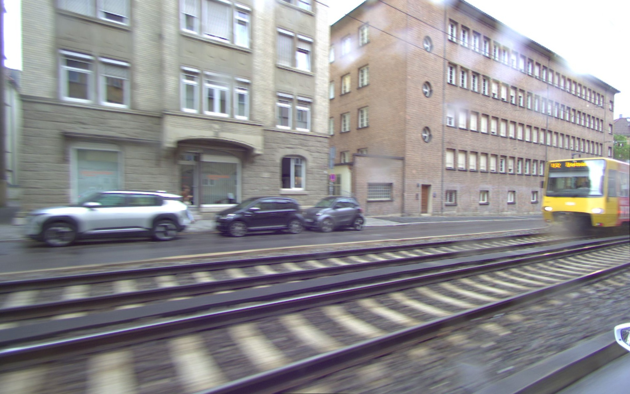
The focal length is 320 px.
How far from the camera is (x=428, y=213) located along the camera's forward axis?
25294mm

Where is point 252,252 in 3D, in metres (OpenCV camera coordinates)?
(-1.59, 1.25, 7.88)

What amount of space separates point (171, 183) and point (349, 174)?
1112 cm

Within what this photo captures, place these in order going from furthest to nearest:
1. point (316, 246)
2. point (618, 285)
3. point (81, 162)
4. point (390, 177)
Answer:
point (390, 177), point (81, 162), point (316, 246), point (618, 285)

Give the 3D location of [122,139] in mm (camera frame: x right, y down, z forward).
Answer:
(-8272, -2443, 13722)

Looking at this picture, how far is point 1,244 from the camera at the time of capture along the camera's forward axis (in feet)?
29.2

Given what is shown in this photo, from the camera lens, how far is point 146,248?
27.6ft

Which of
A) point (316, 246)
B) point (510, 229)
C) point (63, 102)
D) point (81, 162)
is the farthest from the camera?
point (510, 229)

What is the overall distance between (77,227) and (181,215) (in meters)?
2.79

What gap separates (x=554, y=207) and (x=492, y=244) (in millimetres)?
8561

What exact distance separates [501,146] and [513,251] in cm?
2639

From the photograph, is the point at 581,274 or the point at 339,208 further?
the point at 339,208

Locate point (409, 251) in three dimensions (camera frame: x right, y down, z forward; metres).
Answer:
(2.71, 1.47, 9.50)

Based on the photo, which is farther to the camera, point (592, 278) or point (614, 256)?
point (614, 256)

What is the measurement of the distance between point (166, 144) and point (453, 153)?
22342 millimetres

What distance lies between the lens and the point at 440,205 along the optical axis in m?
26.3

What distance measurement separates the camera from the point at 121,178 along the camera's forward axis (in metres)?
13.8

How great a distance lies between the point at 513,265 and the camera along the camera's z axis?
7635 mm

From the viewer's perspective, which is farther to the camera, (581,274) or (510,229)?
(510,229)

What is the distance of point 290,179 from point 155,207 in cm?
922

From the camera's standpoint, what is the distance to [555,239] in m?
12.7

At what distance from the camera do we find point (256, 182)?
17250 millimetres

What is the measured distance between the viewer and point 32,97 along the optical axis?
1204cm
